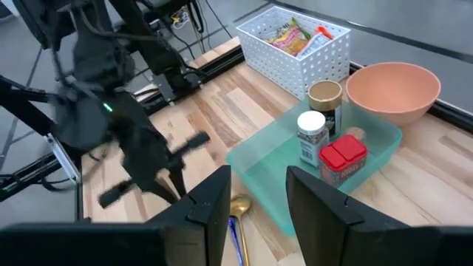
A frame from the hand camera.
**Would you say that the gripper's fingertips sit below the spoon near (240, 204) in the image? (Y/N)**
N

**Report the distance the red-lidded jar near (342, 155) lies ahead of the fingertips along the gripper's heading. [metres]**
0.241 metres

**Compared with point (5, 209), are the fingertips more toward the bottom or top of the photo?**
Top

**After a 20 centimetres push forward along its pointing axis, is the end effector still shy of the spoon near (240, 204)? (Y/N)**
Y

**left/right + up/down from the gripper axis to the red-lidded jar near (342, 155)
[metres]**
Right 0.151 metres; down 0.105 metres

